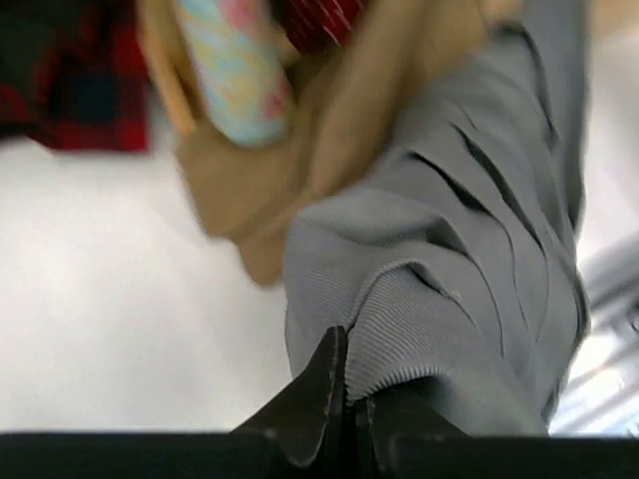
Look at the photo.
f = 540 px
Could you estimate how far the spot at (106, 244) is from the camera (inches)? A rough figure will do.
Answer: 20
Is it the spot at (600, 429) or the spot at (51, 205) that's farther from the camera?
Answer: spot at (51, 205)
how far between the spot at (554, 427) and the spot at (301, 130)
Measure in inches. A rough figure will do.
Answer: 13
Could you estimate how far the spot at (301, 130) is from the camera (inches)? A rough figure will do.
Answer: 17
